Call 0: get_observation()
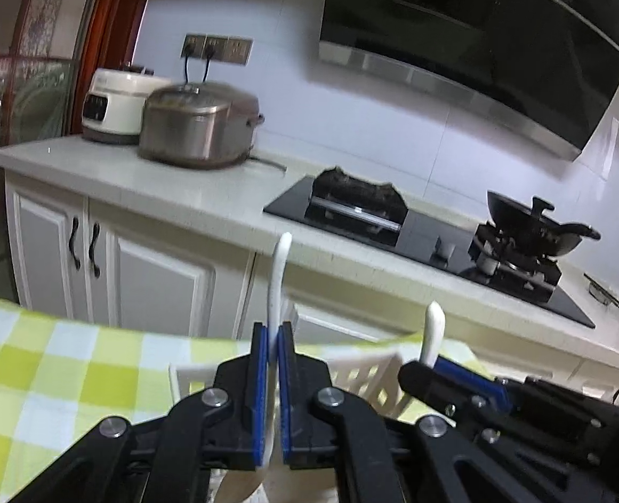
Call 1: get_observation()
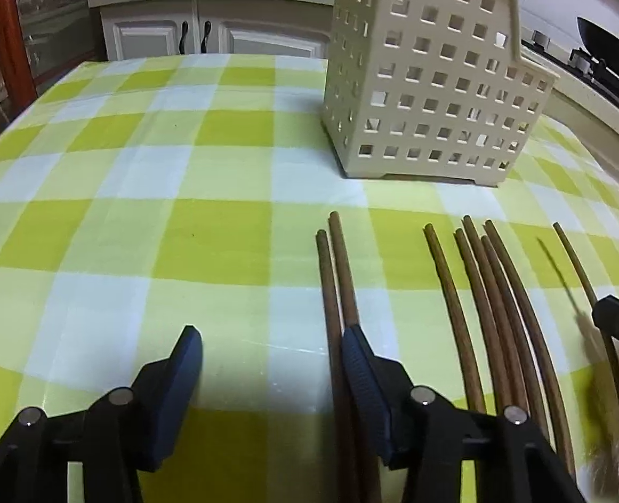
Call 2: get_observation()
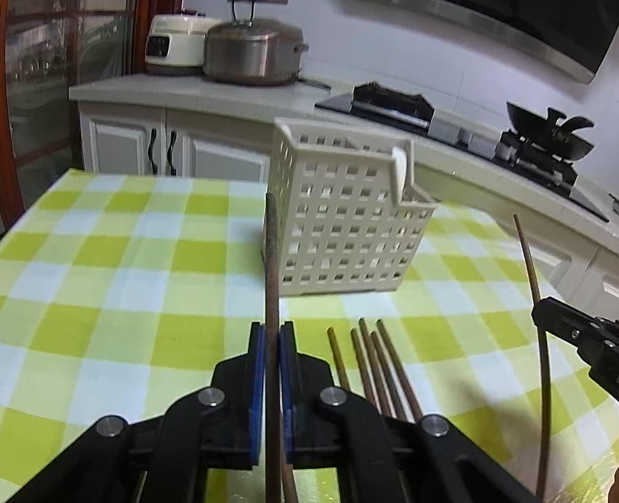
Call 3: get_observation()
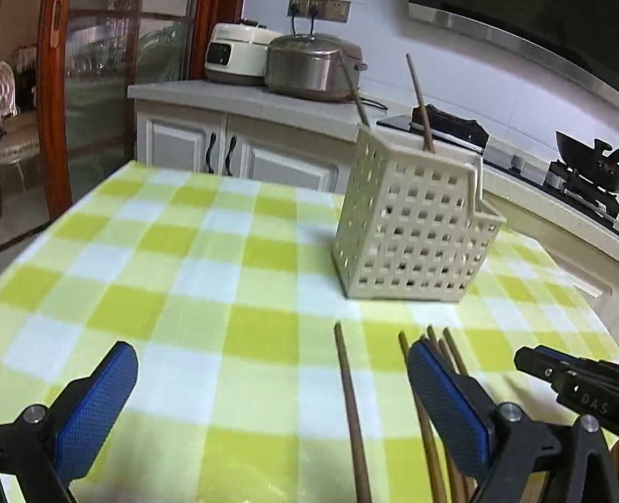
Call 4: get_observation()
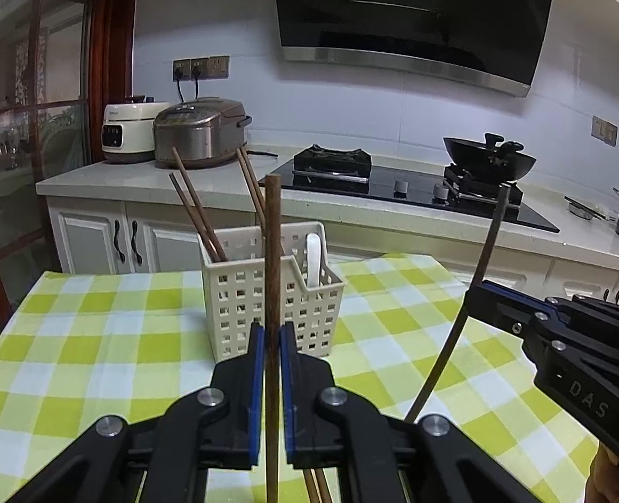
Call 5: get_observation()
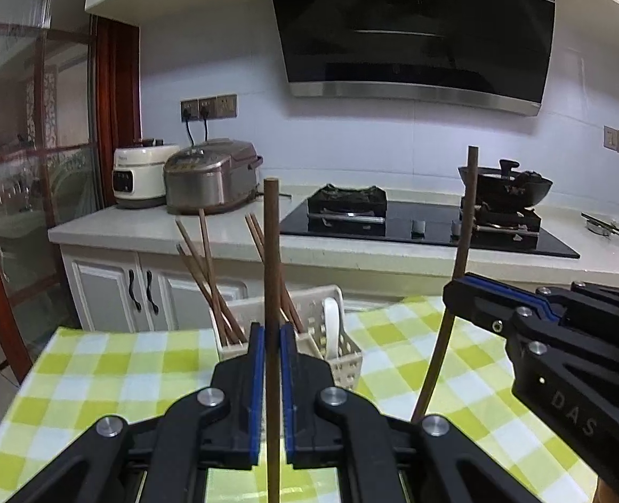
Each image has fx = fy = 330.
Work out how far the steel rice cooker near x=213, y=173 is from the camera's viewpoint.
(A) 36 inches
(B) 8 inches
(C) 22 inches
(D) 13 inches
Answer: (A)
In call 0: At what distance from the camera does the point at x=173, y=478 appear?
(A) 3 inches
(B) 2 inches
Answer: (B)
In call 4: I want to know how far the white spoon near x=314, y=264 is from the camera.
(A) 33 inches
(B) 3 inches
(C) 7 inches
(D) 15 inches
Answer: (D)
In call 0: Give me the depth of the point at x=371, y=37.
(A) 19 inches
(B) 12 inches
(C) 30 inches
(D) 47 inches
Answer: (C)
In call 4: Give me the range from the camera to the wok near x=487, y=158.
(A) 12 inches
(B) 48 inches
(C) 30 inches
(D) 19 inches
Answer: (C)
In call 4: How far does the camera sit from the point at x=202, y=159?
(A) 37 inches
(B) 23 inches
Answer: (A)
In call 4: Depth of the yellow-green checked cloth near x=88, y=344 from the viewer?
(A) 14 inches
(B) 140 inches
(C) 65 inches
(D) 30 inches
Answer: (A)
